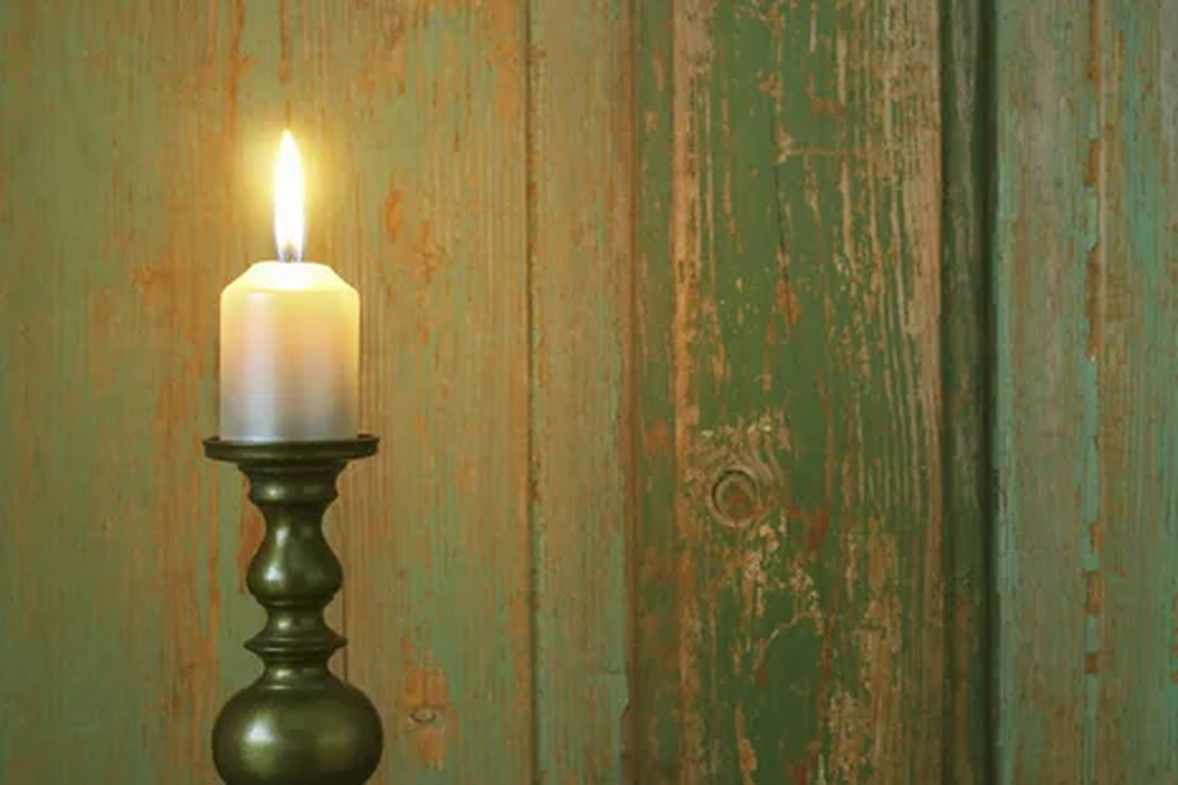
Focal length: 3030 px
| true distance pixel (312, 24) to the candlestick holder near (297, 750) (m) | 0.37 |
| the candle flame near (290, 201) range from camera (m) | 1.17 |
| the candlestick holder near (297, 750) depth (from camera) (m) | 1.14 |
| viewer distance to pixel (634, 393) (m) | 1.34 |
| pixel (312, 24) distance to camera (m) | 1.34 |
| camera depth of pixel (429, 173) (m) | 1.34 |
